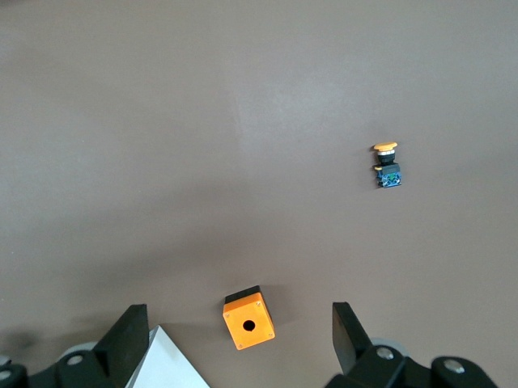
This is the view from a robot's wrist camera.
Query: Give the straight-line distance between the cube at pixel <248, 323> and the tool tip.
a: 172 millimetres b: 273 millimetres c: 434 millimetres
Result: c
